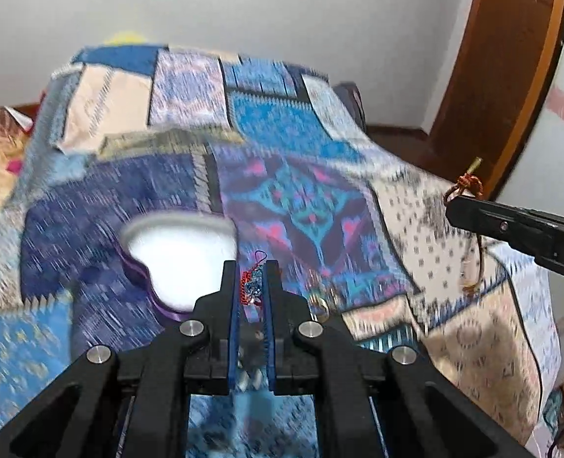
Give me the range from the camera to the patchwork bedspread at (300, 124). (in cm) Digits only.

65.9

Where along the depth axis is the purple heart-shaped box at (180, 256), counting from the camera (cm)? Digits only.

22.7

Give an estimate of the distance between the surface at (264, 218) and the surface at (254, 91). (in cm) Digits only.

48.7

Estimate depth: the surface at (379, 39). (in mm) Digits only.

1471

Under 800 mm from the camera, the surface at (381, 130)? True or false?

False.

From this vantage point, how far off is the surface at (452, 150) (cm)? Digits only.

185.6

